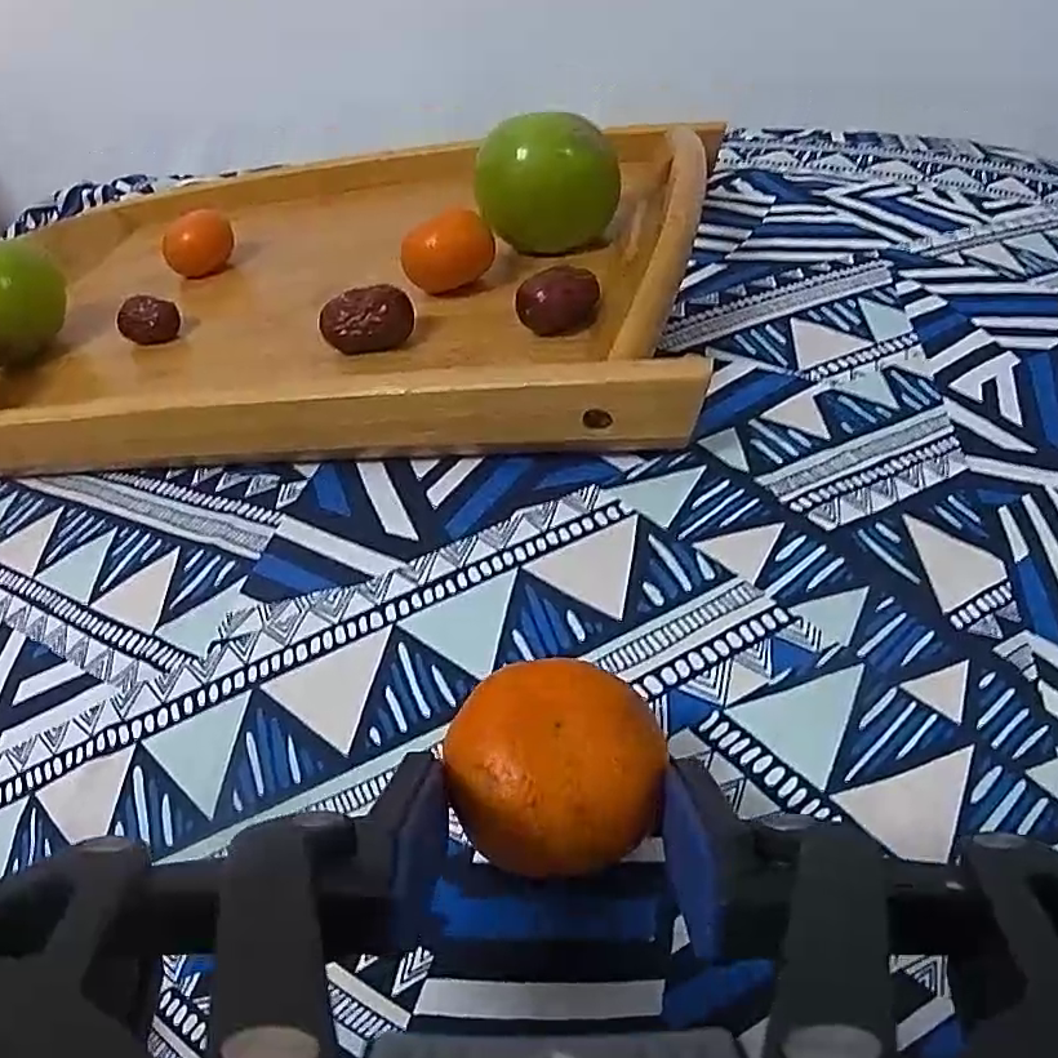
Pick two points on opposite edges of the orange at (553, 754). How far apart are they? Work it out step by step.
Actual size ~ 3.4 cm
Edges: (533, 660), (580, 877)
Size in pixels = sqrt((580 - 533)**2 + (877 - 660)**2) = 222 px
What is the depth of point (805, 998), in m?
0.064
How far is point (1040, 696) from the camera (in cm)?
19.4
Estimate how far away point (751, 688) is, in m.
0.205
